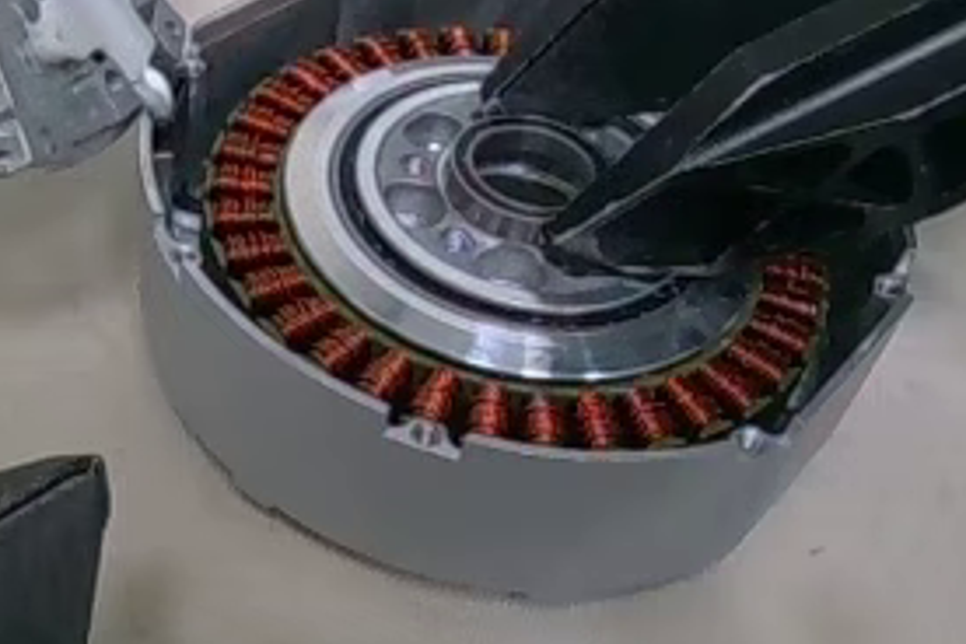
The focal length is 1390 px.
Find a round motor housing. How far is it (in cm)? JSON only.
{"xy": [516, 505], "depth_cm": 12.0}
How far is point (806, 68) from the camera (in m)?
0.122
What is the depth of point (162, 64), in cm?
13.8
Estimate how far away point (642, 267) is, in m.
0.136
